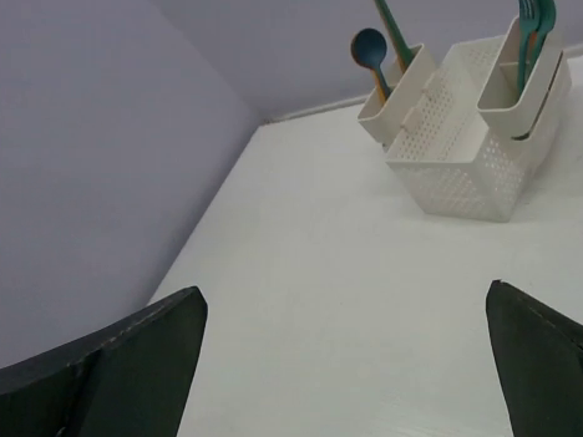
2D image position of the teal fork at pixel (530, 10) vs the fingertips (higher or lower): Higher.
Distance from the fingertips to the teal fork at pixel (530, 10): 38.8 centimetres.
